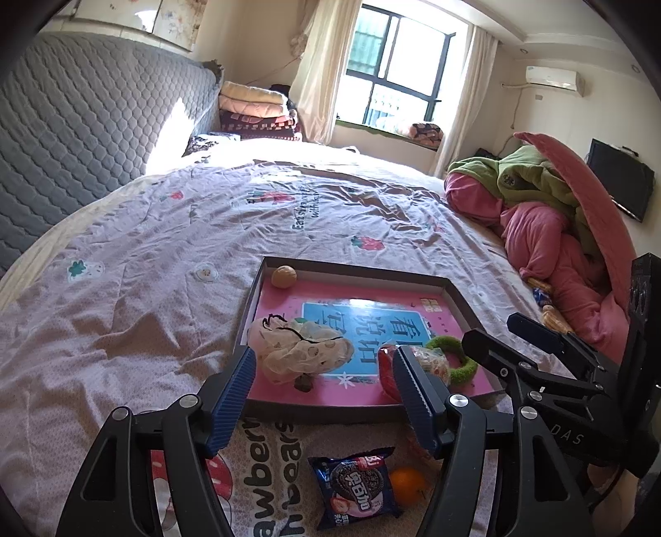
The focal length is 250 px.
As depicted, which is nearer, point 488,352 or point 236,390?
point 236,390

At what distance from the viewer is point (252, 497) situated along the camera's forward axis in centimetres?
13.7

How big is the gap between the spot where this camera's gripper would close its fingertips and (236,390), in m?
0.055

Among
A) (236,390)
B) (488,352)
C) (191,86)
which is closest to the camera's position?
(236,390)

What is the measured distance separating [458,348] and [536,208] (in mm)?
660

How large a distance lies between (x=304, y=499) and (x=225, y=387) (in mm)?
146

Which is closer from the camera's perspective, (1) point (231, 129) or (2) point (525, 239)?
(2) point (525, 239)

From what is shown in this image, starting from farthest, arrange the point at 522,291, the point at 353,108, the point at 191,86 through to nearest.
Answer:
the point at 353,108
the point at 191,86
the point at 522,291

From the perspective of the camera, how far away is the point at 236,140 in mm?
1268

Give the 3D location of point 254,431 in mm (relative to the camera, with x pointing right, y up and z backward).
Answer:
(-61, -126, -184)

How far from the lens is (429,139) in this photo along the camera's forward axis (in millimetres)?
2499

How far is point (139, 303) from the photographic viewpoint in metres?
0.252

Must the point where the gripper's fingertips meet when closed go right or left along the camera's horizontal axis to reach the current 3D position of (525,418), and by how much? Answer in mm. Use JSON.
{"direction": "right", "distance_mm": 67}

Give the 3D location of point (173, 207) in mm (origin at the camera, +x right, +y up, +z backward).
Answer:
(-335, 167, -468)

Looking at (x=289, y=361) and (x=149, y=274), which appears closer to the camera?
(x=289, y=361)

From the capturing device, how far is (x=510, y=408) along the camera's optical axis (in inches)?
8.94

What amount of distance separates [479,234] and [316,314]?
28.61 inches

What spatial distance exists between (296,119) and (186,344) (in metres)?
1.919

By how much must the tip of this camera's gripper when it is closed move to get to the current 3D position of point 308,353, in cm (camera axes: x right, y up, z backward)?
(-1.4, -2.3, -7.6)

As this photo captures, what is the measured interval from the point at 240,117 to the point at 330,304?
1.763 m

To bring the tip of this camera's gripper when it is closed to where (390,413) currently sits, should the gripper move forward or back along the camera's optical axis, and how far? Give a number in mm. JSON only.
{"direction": "forward", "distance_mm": 68}

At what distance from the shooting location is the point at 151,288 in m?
0.276

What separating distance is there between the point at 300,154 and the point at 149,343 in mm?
1119

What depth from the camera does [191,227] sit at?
0.417m

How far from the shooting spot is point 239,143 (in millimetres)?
1118

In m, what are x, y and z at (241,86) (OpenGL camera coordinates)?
(-0.605, 1.398, -1.342)

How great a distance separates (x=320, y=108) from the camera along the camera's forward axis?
212.0 centimetres
